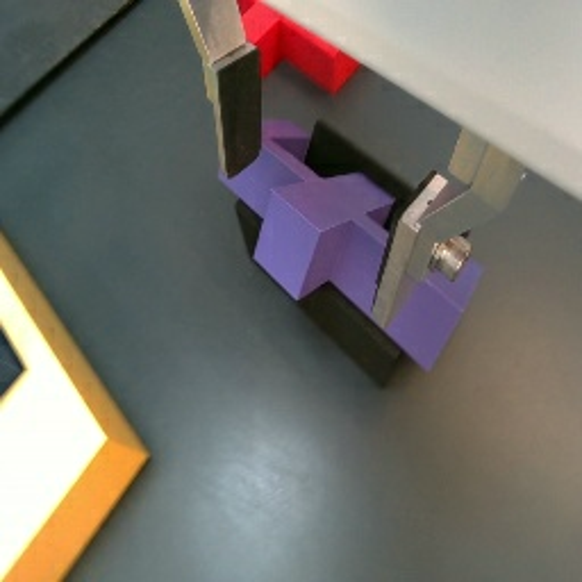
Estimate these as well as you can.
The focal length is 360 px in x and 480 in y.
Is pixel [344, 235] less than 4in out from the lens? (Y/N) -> N
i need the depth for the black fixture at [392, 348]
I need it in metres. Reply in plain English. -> From the lens, the black fixture at [392, 348] is about 0.186m away.
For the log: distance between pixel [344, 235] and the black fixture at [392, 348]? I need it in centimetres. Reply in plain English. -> The direct distance between pixel [344, 235] and the black fixture at [392, 348] works out to 5.1cm.
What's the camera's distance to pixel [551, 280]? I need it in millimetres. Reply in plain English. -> The distance from the camera to pixel [551, 280] is 240mm.
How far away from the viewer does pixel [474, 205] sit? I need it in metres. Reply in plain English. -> Pixel [474, 205] appears at a camera distance of 0.094m.
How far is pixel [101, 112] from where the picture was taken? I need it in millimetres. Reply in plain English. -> The range from the camera to pixel [101, 112] is 341mm.
